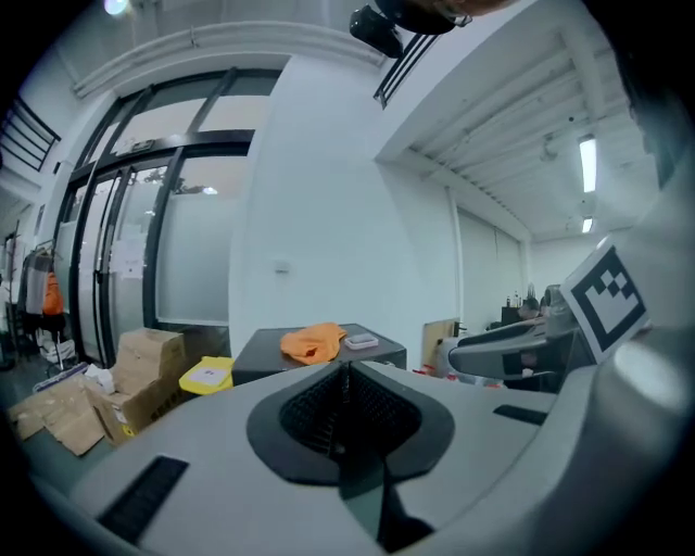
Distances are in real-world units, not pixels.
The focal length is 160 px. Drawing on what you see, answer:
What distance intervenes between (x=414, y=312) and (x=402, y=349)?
1071 millimetres

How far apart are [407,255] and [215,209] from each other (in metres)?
1.929

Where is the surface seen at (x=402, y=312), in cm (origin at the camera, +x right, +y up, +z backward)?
(51.6, -30.8, -149.8)

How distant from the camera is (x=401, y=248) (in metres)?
1.529

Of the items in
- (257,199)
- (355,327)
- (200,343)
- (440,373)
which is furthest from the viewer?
(440,373)

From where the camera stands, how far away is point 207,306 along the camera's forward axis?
1216 millimetres

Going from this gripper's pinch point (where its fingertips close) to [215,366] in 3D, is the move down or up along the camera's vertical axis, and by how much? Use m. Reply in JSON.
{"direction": "down", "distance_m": 0.516}

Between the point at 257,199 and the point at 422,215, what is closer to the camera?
the point at 257,199

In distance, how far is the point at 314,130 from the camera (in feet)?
4.168

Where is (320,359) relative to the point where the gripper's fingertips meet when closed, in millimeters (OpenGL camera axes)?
(-87, -183, -342)

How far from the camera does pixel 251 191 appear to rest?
1091mm

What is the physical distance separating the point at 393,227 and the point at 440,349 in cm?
140.0

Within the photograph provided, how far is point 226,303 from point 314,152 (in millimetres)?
1585

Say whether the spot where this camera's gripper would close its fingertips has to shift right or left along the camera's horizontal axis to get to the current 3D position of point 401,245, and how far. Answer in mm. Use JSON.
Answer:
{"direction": "right", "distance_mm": 509}

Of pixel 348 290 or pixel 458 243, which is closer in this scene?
pixel 348 290

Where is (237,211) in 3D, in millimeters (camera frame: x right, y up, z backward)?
(-829, 516, -1045)

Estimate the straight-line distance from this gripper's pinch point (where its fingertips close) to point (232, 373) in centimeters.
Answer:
48.0

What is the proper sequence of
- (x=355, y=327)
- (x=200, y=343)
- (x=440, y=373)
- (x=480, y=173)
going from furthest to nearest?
(x=480, y=173) → (x=440, y=373) → (x=200, y=343) → (x=355, y=327)

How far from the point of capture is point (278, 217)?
3.813 ft

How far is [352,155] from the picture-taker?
1.394 m

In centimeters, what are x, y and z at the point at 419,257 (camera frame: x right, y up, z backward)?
(74.2, 22.7, -161.0)

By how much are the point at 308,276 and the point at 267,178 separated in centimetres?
87.7

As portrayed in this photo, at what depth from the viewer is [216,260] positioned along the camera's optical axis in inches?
49.04

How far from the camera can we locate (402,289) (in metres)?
1.510

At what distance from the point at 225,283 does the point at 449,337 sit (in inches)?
94.54

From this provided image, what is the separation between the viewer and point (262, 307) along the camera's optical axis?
3.616 feet

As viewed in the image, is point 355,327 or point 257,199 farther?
point 257,199
